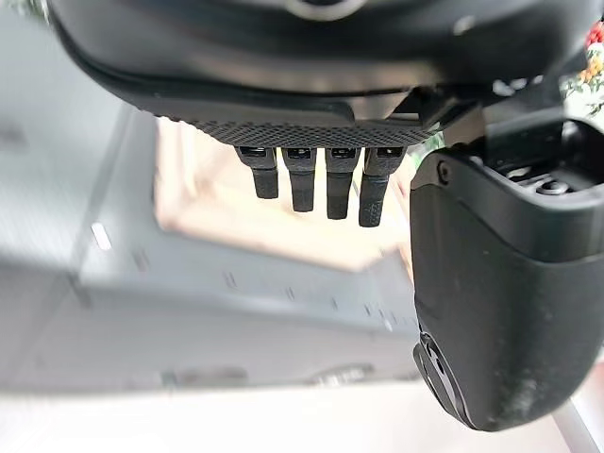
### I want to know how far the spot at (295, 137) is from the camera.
about 3.1 inches

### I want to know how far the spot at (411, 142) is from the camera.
about 3.1 inches

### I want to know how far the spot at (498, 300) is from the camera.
about 2.7 inches

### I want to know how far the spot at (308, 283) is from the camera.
about 17.1 inches

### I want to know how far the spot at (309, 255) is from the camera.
about 17.4 inches

